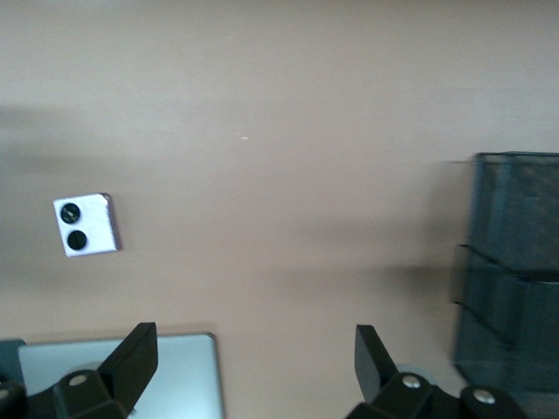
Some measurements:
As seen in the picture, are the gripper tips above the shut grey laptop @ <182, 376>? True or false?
true
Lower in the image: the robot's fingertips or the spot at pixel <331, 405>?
the spot at pixel <331, 405>
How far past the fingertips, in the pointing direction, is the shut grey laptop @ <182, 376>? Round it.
34 cm
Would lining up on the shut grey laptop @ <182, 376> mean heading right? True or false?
false
